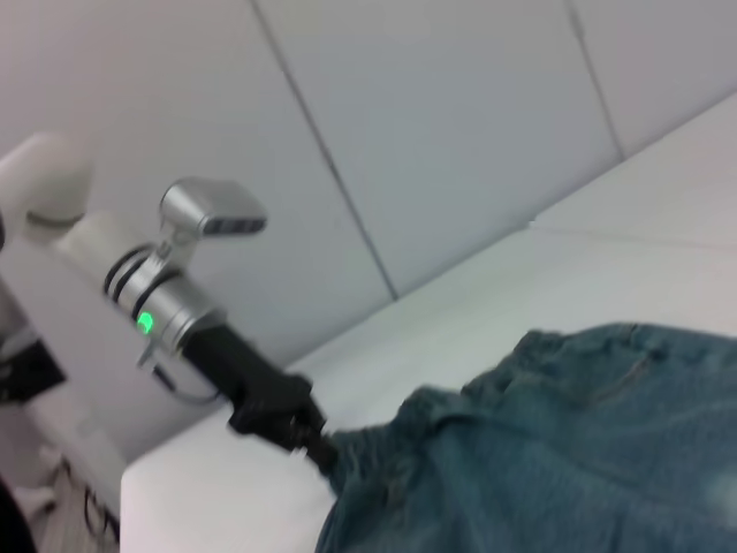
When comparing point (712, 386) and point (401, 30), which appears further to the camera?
point (401, 30)

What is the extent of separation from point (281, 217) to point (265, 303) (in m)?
0.113

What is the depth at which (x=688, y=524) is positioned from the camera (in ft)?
1.129

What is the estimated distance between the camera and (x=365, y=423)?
653 millimetres

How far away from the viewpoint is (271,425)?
20.89 inches

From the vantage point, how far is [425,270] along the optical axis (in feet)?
3.124

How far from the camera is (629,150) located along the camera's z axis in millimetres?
1014

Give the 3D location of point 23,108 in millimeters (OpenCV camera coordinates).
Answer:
(-382, -184, 763)

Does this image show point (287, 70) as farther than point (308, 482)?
Yes

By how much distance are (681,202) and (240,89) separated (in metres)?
0.520

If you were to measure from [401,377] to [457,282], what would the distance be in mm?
218

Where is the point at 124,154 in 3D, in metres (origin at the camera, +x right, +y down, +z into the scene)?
(-0.288, -0.141, 0.804)

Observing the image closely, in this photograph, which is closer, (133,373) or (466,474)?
(466,474)

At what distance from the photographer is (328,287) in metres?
0.916

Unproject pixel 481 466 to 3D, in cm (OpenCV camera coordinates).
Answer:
(6.9, 12.4, 46.0)

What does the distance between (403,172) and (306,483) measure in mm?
452

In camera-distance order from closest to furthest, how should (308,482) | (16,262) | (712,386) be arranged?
(712,386) → (308,482) → (16,262)

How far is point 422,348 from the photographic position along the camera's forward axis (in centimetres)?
74.9

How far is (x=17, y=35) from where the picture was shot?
74.9 centimetres

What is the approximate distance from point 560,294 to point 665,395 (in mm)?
261

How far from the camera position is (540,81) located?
94.4 centimetres

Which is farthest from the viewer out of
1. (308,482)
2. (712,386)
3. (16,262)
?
(16,262)

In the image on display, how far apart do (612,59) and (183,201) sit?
0.671m
